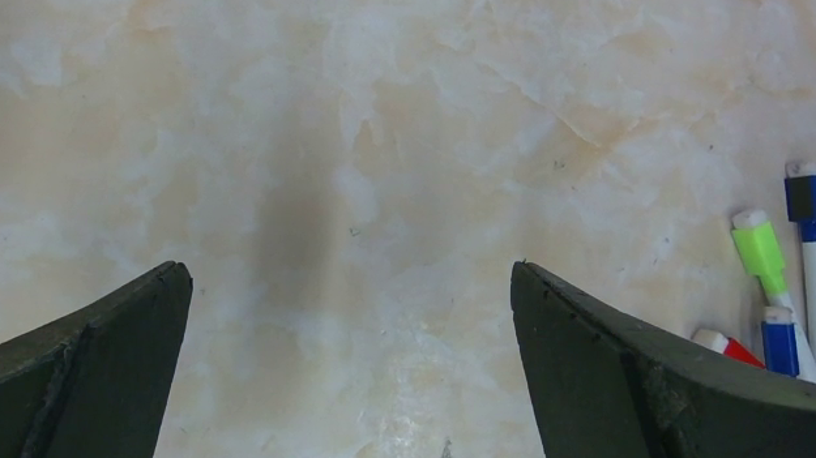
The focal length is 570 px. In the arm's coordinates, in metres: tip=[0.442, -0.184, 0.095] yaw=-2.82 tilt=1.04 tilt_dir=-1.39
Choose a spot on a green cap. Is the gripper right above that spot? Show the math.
Green cap: at (757, 247)
Going straight down, the gripper lands at: (302, 283)
Gap right in the image ≈ 0.217 m
Gap up in the image ≈ 0.017 m
Image right, in the arm's axes = (cos(yaw), sin(yaw)) = (cos(-2.82), sin(-2.82)) = (-0.949, -0.316)
Image up, in the arm's axes = (-sin(yaw), cos(yaw)) = (0.316, -0.949)
Move = gap right × image right + gap up × image up = 0.217 × (-0.949, -0.316) + 0.017 × (0.316, -0.949) = (-0.201, -0.085) m
Target = tip + move = (0.442, -0.184) + (-0.201, -0.085) = (0.241, -0.269) m
Distance to move = √((-0.201)² + (-0.085)²) = 0.218 m
Lined up (within 0.02 m)? 0.218 ≥ 0.02, so no
